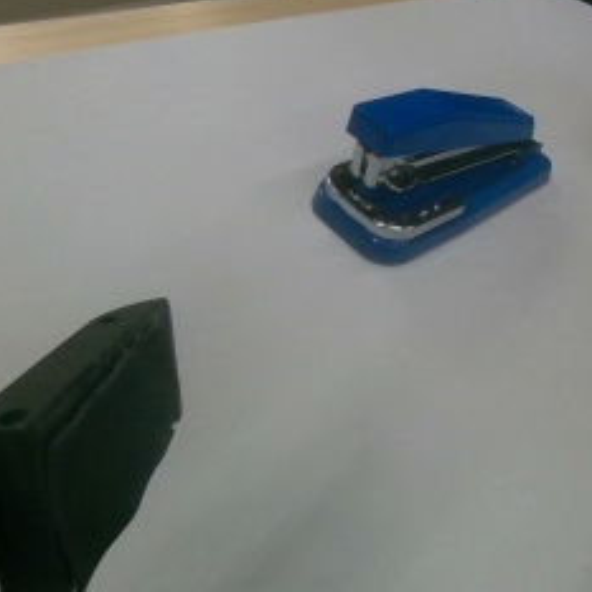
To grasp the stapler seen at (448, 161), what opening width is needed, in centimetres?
I'd put it at 6.7 cm.
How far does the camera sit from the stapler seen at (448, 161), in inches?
Depth: 10.0 in.
